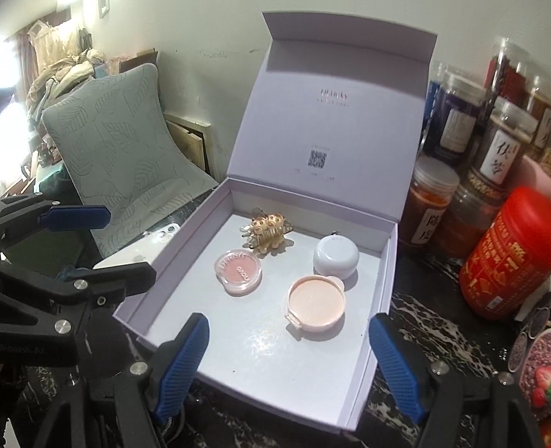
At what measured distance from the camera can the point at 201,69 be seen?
70.7cm

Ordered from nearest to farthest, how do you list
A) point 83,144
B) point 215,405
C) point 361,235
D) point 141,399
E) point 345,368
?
point 141,399, point 215,405, point 345,368, point 361,235, point 83,144

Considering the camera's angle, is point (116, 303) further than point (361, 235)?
No

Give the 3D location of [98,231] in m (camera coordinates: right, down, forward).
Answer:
(-0.590, 0.009, 0.698)

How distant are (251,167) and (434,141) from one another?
0.773 feet

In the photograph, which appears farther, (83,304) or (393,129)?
(393,129)

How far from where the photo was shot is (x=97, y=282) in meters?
0.10

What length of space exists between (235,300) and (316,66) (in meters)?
0.31

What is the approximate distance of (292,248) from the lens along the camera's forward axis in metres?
0.31

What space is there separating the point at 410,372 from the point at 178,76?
1066 millimetres

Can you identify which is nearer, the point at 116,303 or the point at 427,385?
the point at 427,385

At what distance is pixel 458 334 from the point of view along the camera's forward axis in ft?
0.72

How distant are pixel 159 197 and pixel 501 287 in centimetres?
91.5

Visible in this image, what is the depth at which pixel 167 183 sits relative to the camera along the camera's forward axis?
33.42 inches

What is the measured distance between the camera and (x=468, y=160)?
247 mm

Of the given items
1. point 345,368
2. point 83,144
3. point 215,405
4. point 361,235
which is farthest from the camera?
point 83,144

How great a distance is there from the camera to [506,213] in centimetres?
18.8

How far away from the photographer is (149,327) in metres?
0.23

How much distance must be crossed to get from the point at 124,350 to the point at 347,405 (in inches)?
9.12

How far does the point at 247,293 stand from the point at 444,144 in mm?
298

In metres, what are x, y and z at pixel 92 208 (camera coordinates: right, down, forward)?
(-0.139, -0.015, 0.156)

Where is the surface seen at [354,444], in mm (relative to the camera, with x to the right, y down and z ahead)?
(67, 191, 152)

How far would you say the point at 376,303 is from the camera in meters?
0.23
